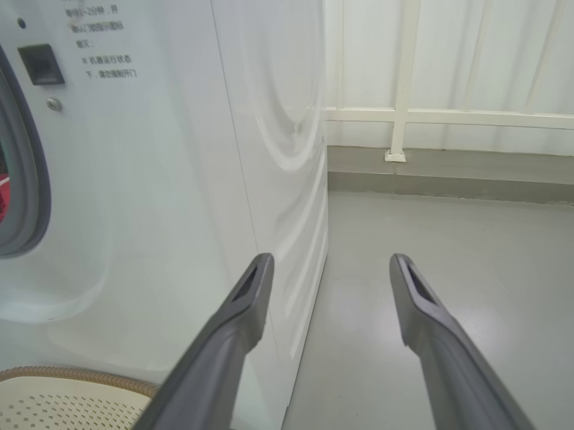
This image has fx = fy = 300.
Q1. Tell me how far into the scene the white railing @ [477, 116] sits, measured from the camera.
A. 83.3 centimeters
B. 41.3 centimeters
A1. A

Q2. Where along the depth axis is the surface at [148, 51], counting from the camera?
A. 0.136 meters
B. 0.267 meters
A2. A

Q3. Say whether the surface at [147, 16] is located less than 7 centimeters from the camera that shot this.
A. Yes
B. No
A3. B

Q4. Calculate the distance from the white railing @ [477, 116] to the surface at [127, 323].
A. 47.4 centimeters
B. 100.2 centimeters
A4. B

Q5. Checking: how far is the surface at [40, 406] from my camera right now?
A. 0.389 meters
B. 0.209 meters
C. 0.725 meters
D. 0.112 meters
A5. A

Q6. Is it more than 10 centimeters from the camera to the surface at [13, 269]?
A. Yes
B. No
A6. A

